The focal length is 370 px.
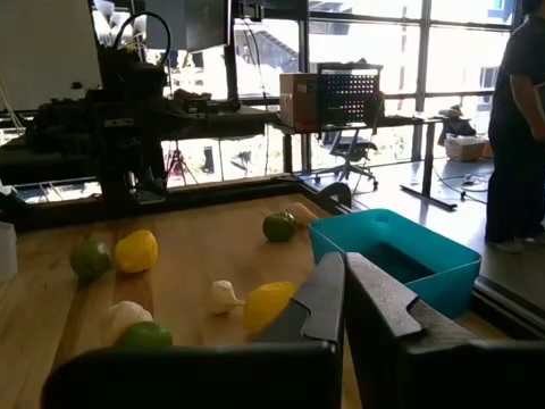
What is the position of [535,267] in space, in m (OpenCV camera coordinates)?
(1.588, 0.382, 2.057)

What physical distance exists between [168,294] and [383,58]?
395.7cm

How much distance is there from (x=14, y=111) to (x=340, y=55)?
9.054 feet

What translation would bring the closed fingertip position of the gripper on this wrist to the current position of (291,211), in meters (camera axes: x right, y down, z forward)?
(0.011, -0.006, 0.534)

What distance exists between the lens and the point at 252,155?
3.402 meters

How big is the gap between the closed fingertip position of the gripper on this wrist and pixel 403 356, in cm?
5.1

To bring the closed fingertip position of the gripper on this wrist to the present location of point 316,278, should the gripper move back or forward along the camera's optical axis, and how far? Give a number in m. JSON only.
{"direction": "back", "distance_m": 0.023}

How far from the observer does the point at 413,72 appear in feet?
12.961

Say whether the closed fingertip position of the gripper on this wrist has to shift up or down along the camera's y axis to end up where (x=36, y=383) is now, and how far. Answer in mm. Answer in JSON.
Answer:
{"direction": "down", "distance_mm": 134}

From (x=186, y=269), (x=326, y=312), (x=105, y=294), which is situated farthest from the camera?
(x=186, y=269)

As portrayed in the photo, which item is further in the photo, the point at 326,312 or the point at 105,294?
the point at 105,294

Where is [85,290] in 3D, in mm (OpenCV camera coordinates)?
(-228, 106, 479)

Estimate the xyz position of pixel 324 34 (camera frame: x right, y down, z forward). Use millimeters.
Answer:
(510, -1667, 3578)

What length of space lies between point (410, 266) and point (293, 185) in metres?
0.408

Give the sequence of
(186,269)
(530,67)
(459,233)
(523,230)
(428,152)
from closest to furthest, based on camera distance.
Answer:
(186,269) < (530,67) < (523,230) < (459,233) < (428,152)

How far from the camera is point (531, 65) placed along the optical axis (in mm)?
1662

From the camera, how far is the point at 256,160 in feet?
11.216

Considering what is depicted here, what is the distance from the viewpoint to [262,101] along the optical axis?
3.479 meters

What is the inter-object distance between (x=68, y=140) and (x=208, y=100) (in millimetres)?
323

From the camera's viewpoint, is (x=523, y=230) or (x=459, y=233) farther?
(x=459, y=233)

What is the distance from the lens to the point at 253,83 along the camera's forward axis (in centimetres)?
352.2

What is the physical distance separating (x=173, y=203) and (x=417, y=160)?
3.817m

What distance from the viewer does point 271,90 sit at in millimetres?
3574

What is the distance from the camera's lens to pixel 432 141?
10.135 ft

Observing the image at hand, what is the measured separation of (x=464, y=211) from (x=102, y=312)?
310.4 cm

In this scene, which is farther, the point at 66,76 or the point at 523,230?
the point at 66,76

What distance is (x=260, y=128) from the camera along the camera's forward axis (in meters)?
1.127
